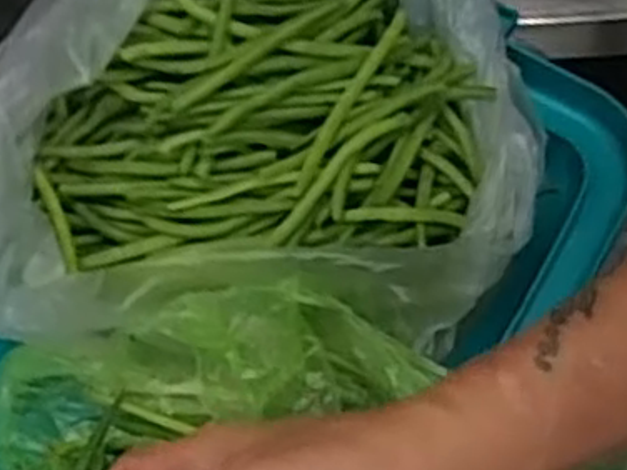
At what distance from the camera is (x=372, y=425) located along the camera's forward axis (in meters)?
0.369

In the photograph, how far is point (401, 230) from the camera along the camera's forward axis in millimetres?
498

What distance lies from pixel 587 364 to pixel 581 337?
0.033ft

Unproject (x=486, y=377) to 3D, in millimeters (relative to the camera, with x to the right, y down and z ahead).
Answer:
(63, 52, 377)

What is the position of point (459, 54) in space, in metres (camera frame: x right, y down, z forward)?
(0.073, -0.090, 0.527)

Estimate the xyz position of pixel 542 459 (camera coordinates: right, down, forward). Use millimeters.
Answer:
(85, 83, 378)

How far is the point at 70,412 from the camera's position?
51.8cm

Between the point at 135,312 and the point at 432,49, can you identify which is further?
the point at 432,49

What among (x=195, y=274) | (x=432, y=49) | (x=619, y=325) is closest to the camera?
(x=619, y=325)

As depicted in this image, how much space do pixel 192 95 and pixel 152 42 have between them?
0.039 metres

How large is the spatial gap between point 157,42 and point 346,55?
89mm

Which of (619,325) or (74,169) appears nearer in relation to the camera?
(619,325)

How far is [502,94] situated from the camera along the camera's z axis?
509 millimetres

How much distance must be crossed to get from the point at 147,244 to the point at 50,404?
90 millimetres

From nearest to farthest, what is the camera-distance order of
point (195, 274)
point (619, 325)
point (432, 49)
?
point (619, 325) < point (195, 274) < point (432, 49)

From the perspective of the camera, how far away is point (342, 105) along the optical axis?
0.498 m

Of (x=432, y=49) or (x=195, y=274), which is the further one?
(x=432, y=49)

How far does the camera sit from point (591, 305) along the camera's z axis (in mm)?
384

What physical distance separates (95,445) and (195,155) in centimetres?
14.9

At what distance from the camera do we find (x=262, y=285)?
1.529 ft

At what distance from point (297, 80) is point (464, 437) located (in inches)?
8.15

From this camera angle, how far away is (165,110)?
1.660 feet

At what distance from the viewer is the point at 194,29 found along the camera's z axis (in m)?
0.525
